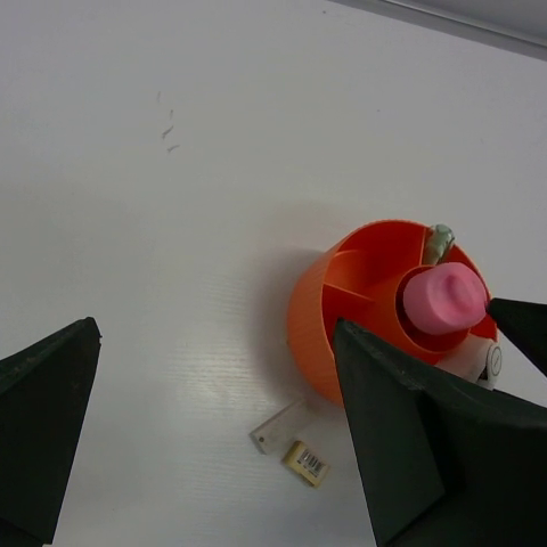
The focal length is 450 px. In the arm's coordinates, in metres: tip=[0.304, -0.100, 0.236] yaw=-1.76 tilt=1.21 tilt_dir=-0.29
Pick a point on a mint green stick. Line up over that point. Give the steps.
Mint green stick: pixel (439, 242)
Going straight down, the gripper lands at: (151, 386)
Gap right in the picture ≈ 0.207 m
Gap up in the picture ≈ 0.102 m
Picture right, in the arm's axes = (cos(yaw), sin(yaw)) = (cos(-1.76), sin(-1.76)) = (-0.188, -0.982)
Picture up, in the arm's axes = (-sin(yaw), cos(yaw)) = (0.982, -0.188)
Move = gap right × picture right + gap up × picture up = 0.207 × (-0.188, -0.982) + 0.102 × (0.982, -0.188) = (0.061, -0.222) m
Target = tip + move = (0.304, -0.100) + (0.061, -0.222) = (0.365, -0.322) m
Length of the move = √(0.061² + (-0.222)²) = 0.230 m
Lined up already (within 0.02 m)? 0.230 ≥ 0.02, so no
